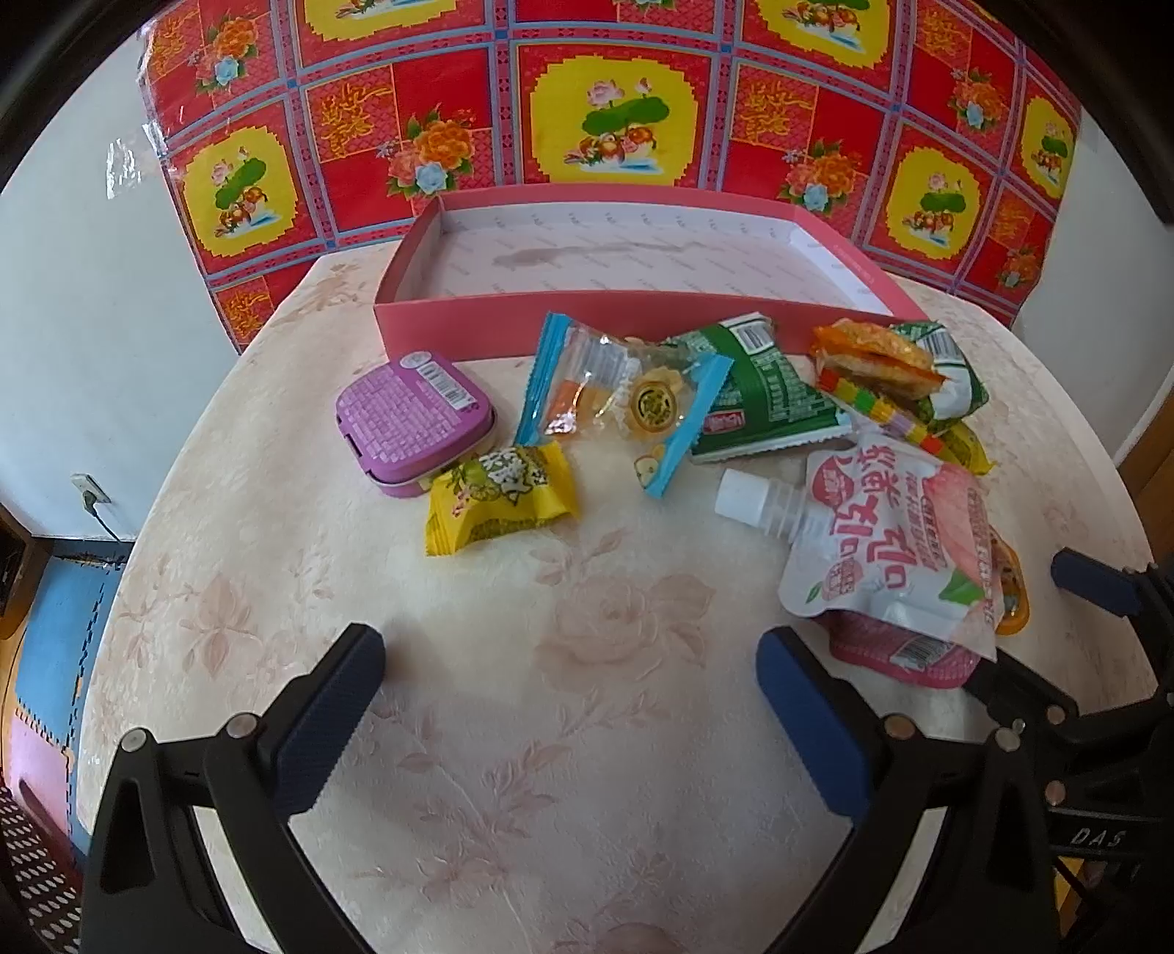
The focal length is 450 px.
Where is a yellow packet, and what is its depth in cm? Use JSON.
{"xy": [500, 496], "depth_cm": 11.9}
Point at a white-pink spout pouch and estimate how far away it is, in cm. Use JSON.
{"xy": [896, 544], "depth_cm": 9.3}
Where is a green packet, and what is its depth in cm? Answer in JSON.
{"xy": [764, 401], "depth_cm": 12.9}
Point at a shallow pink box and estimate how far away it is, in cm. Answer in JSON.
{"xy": [514, 316], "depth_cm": 16.4}
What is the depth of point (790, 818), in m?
0.08
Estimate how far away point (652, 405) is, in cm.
13.0
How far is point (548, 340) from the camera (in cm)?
14.6
